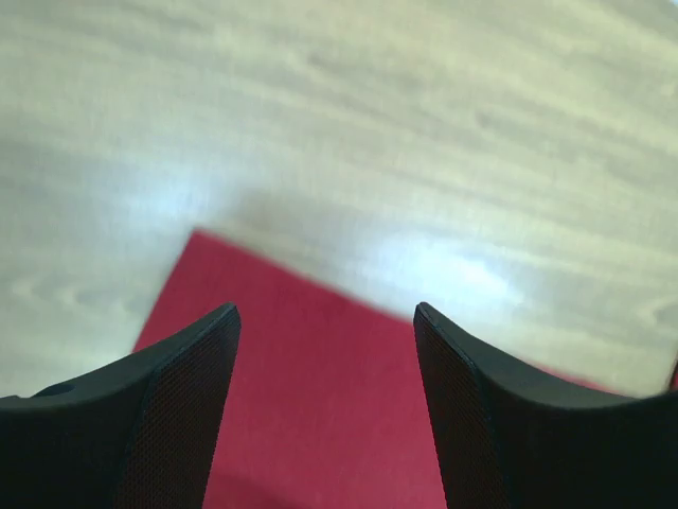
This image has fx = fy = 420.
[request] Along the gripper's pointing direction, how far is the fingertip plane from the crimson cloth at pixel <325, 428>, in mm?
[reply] 6 millimetres.
